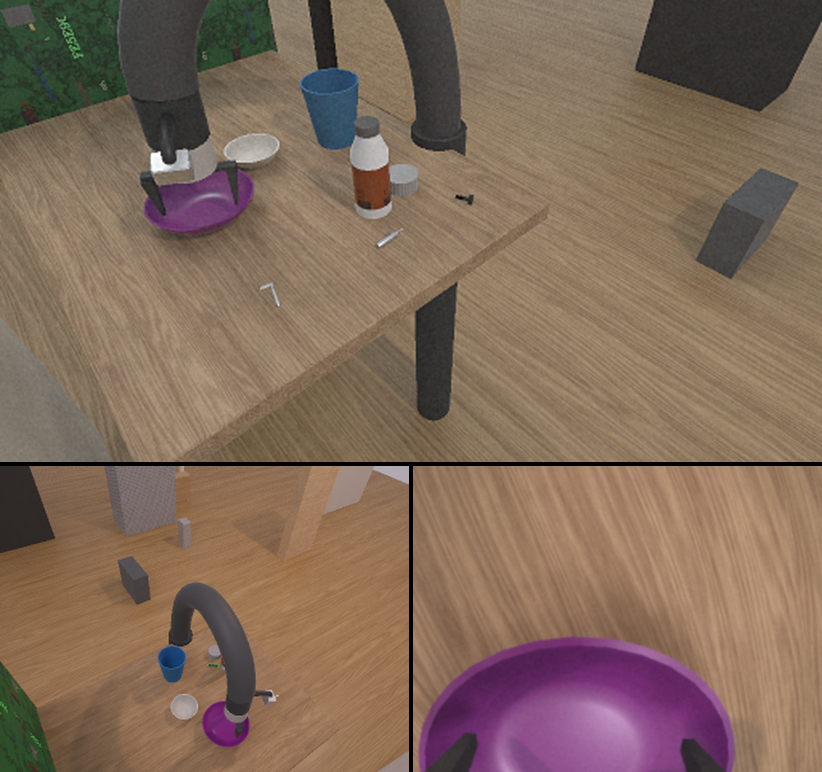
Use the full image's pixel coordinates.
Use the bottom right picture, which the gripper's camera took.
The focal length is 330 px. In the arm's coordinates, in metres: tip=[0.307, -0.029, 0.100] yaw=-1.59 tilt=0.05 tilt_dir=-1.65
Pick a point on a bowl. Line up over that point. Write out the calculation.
Bowl: at (577, 731)
Going straight down, the gripper lands at: (577, 714)
Offset right in the picture ~ 0.000 m
Offset up in the picture ~ -0.010 m
Picture right, in the arm's axes = (cos(yaw), sin(yaw)) = (cos(-1.59), sin(-1.59)) = (-0.019, -1.000)
Picture up, in the arm's axes = (-sin(yaw), cos(yaw)) = (1.000, -0.019)
Move = offset right * picture right + offset up * picture up = 0.000 * (-0.019, -1.000) + (-0.010) * (1.000, -0.019) = (-0.010, 0.000) m
New position = tip + move = (0.307, -0.029) + (-0.010, 0.000) = (0.297, -0.029) m
Distance to move = sqrt((-0.010)**2 + 0.000**2) = 0.010 m
Lined up to begin with (within 0.02 m)? 0.010 < 0.02, so yes
